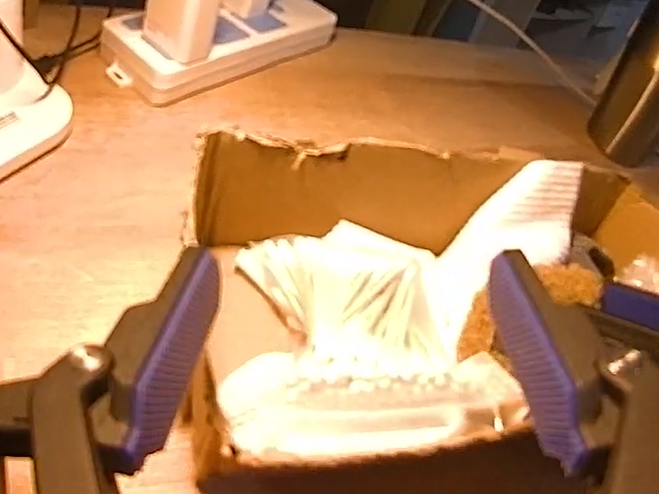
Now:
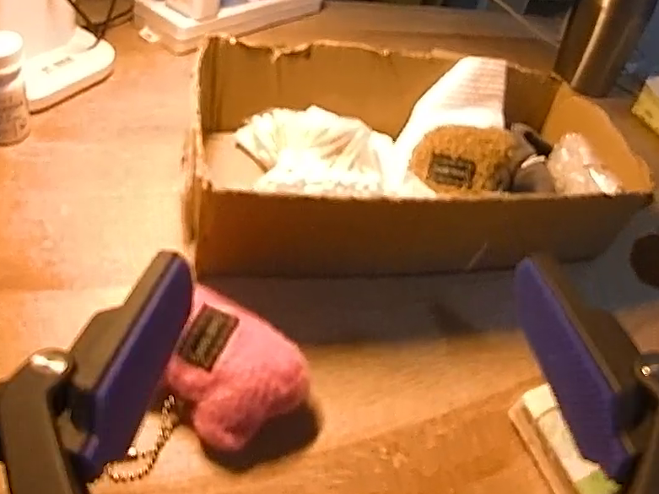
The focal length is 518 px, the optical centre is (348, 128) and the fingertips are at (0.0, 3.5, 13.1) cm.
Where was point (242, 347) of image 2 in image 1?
out of view
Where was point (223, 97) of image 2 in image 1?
[220, 206]
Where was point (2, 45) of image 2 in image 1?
out of view
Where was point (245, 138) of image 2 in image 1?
[250, 264]
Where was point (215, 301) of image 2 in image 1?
out of view
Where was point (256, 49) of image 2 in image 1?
[273, 149]
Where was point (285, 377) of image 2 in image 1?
out of view
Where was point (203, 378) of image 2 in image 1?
out of view
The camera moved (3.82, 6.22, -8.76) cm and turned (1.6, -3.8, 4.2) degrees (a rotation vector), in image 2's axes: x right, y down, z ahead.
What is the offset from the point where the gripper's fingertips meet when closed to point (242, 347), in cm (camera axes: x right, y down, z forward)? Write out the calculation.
Same point in image 1: out of view, so can't triangulate
Estimated depth ≈ 17.7 cm
Right of the camera ≈ -3.9 cm
Down from the camera ≈ 8.1 cm
Offset = (right, down, depth) - fingertips = (-3.9, 8.1, 17.7) - (0.0, 3.5, 13.1) = (-3.9, 4.6, 4.6) cm
Between the fingers? no
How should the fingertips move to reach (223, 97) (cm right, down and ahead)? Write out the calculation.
Same point in image 1: (220, 206)
Lens distortion: small
Corrected for the turn = (220, 206) rotated by (-1.6, 3.8, -4.2) degrees = (262, 228)
Shift in y = 228 - 97 = 131 px
Pixels from centre = 228 - 128 = 100 px
Depth = (focal length * move down - pixels from centre * move ahead) / shift = (518 * 6.22 - 100 * (-8.76)) / 131 = (3221.96 - (-876)) / 131 = 4097.96 / 131 = 31.3 cm
Right of the camera = (x - centre x) * depth / focal length = (223 - 348) * 31.3 / 518 = -7.6 cm
Down from the camera = (y - centre y) * depth / focal length = (97 - 128) * 31.3 / 518 = -1.9 cm
Offset = (right, down, depth) - fingertips = (-7.6, -1.9, 31.3) - (0.0, 3.5, 13.1) = (-7.6, -5.4, 18.2) cm
Between the fingers? no
